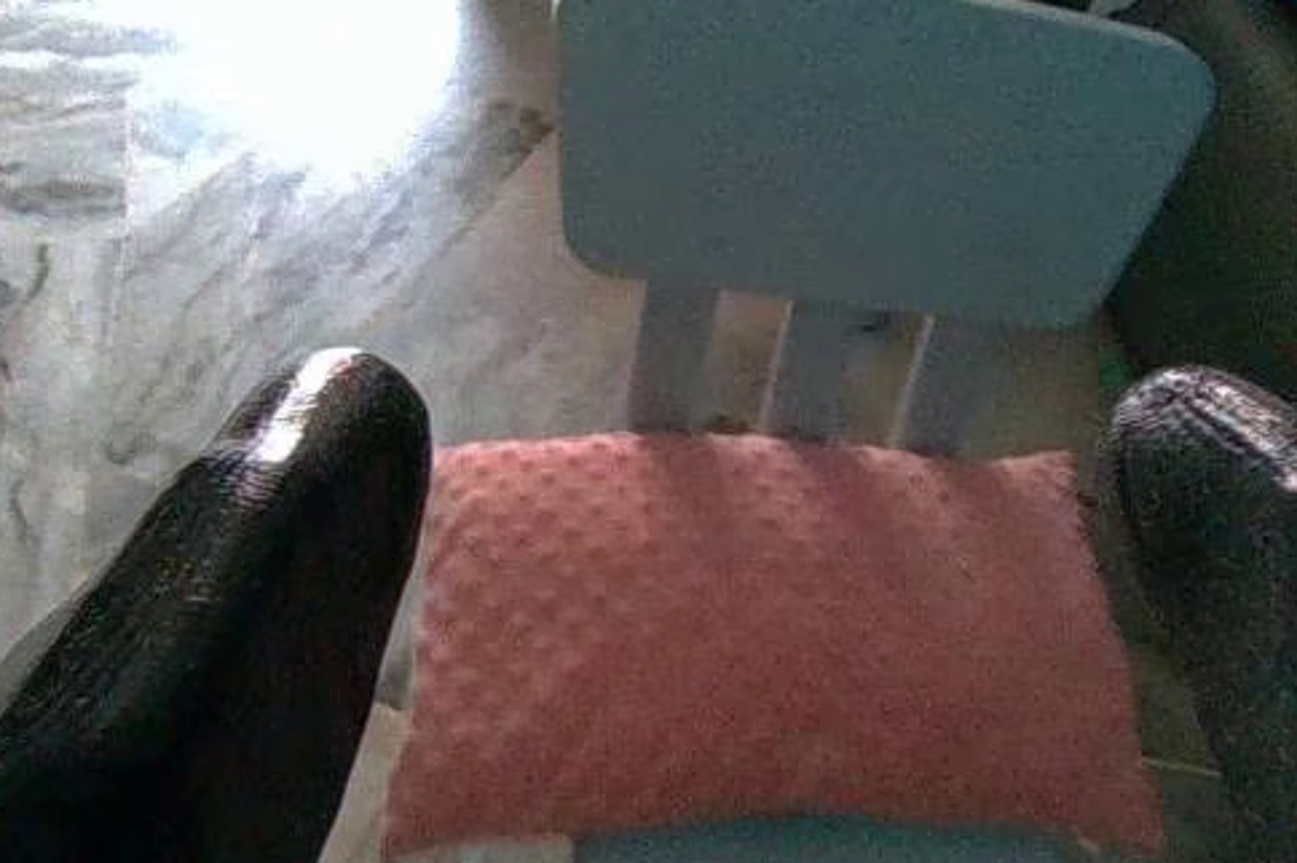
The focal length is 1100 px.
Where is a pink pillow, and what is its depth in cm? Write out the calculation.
Position in the image: (676, 631)
Edge pixels: (417, 645), (1120, 640)
Span in pixels = sqrt((1120 - 417)^2 + (645 - 640)^2) = 703 px
True span: about 39.5 cm
Depth = focal length * true span / span in pixels = 1100 * 39.5 / 703 = 61.8 cm
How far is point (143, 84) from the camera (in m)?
1.458
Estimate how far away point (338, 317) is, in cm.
120.9
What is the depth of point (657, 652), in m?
0.578
